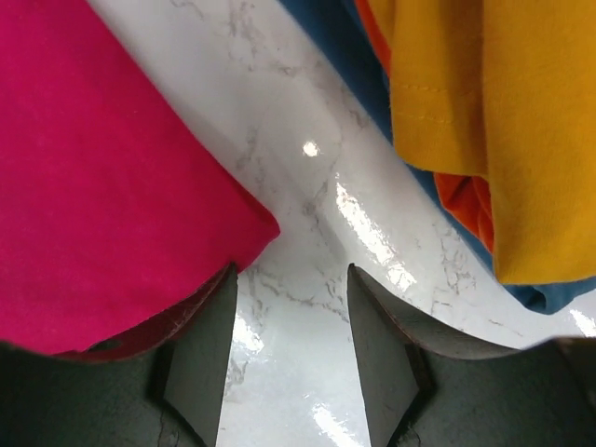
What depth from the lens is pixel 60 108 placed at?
0.132 metres

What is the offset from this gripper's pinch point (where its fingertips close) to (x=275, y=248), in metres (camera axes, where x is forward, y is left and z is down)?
(0.005, 0.007, -0.011)

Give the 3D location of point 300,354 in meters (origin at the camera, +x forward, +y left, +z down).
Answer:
(0.168, -0.002, 0.060)

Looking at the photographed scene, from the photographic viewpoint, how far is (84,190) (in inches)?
5.52

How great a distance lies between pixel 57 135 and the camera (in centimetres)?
13.5

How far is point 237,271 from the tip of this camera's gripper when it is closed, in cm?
2.3

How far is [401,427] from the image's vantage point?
7.6cm

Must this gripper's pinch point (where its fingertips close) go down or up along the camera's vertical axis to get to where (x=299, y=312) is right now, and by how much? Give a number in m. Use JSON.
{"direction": "down", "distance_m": 0.019}

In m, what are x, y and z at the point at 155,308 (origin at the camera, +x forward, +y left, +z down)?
(0.153, 0.060, 0.036)

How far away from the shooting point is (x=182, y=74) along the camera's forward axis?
13.4 cm

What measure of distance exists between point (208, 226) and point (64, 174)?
5.8 cm

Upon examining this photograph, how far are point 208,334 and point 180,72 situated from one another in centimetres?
9.5

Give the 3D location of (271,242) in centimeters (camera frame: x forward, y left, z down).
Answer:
(15.3, 1.0, 0.8)

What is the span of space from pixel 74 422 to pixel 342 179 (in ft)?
0.396

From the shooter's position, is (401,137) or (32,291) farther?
(32,291)

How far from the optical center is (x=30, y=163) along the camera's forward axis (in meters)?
0.136

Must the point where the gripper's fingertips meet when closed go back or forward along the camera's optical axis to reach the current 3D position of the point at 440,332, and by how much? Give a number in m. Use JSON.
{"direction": "back", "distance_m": 0.068}

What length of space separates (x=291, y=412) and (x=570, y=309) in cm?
14.4

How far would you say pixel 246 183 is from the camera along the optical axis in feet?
0.479

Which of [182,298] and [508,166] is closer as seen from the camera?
[508,166]

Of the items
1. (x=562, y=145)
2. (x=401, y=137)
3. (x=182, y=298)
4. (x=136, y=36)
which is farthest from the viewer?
(x=182, y=298)

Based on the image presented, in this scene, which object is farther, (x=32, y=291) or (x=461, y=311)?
(x=461, y=311)

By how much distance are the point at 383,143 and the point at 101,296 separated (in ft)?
0.433

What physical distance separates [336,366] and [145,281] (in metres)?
0.095

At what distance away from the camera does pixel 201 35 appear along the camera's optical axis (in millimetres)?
131

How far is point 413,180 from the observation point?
0.151 meters

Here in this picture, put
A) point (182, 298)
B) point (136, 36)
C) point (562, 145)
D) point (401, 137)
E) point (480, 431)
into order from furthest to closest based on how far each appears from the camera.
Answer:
point (182, 298)
point (136, 36)
point (401, 137)
point (562, 145)
point (480, 431)
